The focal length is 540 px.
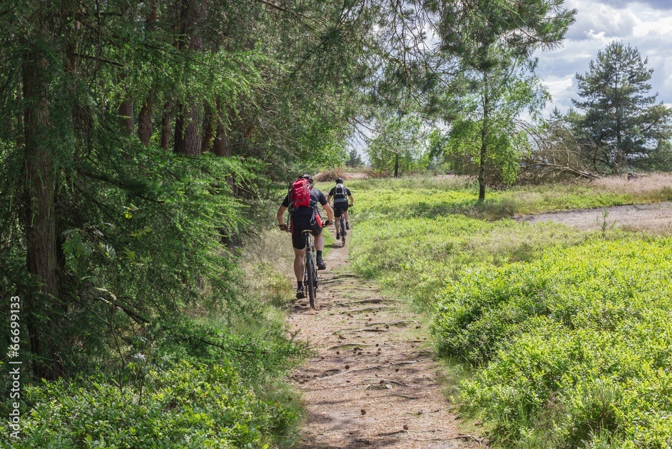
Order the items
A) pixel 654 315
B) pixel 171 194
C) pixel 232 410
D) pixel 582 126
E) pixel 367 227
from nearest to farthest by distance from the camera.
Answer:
pixel 232 410 → pixel 171 194 → pixel 654 315 → pixel 367 227 → pixel 582 126

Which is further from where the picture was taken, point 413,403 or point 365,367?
point 365,367

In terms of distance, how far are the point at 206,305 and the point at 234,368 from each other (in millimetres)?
889

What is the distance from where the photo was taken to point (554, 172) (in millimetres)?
34094

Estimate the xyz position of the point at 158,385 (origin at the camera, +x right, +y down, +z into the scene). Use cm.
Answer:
(-138, 125, 417)

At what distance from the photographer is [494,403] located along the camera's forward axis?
174 inches

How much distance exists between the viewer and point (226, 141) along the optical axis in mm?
12047

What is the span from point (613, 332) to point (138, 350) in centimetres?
431

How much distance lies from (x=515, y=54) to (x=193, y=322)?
477cm

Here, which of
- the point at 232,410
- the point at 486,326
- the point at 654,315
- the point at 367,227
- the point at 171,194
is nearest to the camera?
the point at 232,410

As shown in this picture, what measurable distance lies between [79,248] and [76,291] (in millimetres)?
1084

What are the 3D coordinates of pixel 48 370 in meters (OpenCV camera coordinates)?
(-2.23, 1.13, 4.17)

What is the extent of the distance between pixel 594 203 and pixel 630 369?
22.5 m

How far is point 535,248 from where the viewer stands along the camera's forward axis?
11.6 m

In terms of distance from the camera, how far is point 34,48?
3.84 meters

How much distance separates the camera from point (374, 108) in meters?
7.99

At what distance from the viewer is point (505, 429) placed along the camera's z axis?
4.20 meters

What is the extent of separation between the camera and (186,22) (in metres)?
6.47

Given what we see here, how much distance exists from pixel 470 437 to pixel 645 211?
18.5 m

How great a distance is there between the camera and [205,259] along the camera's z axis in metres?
5.00

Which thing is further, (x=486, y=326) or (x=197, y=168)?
(x=486, y=326)

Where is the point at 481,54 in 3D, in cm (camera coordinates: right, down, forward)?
(170, -198, 629)
